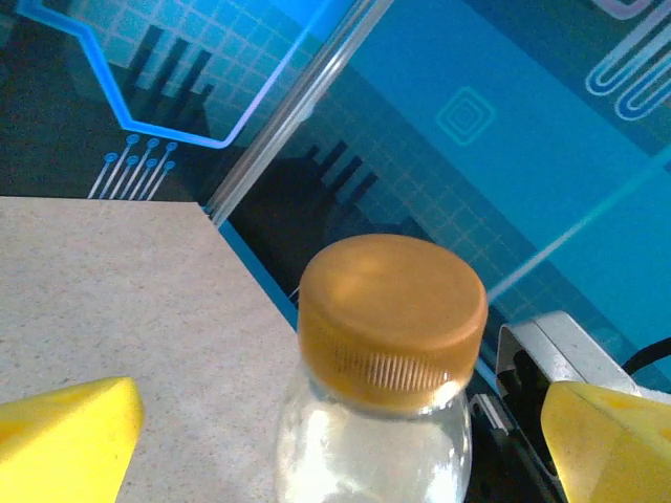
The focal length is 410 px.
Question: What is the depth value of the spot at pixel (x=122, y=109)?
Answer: Approx. 568 mm

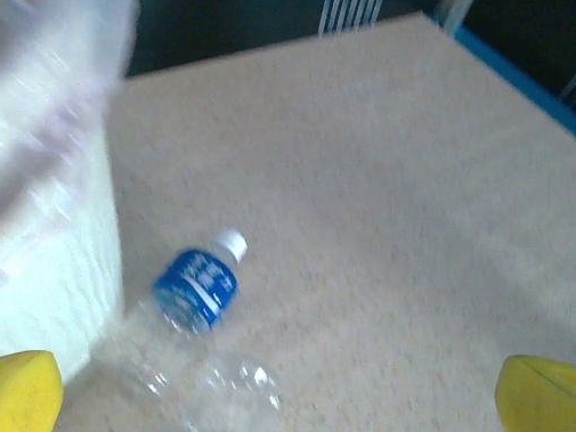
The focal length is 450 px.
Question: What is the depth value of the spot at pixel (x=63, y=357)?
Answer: Approx. 283 mm

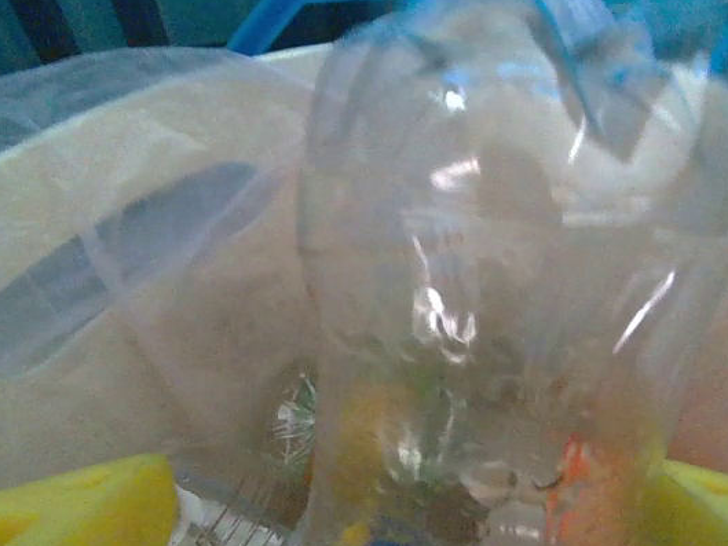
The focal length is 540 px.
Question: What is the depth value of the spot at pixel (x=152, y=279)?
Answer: Approx. 160 mm

